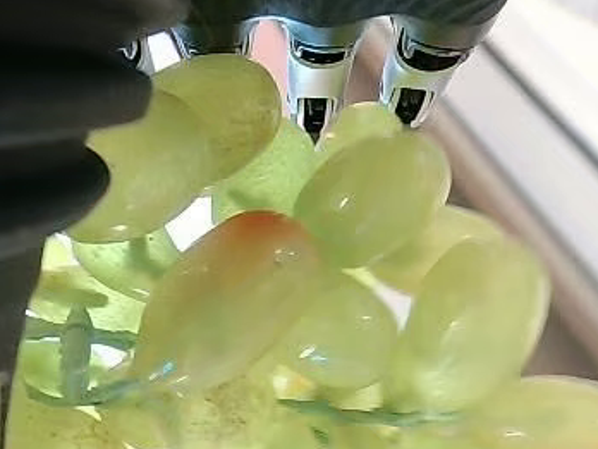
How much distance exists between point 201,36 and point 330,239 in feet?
0.15

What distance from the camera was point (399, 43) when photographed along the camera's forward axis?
0.13m

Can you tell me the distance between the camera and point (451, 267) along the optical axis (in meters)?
0.11

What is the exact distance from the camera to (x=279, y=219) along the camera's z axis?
0.10m

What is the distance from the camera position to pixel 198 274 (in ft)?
0.31

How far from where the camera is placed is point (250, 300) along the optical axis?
9.4 cm

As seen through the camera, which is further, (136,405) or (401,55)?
(401,55)

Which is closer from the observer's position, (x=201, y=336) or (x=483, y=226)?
(x=201, y=336)

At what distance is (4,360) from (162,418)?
4.1 centimetres

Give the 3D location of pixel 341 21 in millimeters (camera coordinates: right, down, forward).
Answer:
(7, -35, 103)

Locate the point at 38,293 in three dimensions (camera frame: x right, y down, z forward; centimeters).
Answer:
(-5.4, 1.4, 11.1)

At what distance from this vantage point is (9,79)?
0.05m

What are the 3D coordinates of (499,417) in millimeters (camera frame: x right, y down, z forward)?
(39, 37, 103)

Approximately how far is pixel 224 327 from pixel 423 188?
0.164ft

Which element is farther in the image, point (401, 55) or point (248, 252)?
point (401, 55)

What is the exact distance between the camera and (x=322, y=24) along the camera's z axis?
10.5cm

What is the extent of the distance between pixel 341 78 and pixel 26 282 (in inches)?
4.07

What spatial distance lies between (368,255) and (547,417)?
0.152 feet

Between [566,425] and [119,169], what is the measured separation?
3.76 inches

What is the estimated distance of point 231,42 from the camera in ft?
0.37

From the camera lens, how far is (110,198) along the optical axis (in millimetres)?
90
